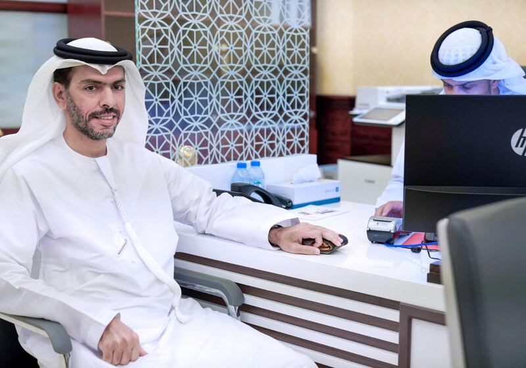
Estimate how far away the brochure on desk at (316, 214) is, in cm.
258.6
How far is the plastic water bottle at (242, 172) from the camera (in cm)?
276.0
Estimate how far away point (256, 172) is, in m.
2.770
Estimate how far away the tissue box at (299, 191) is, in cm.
277.3
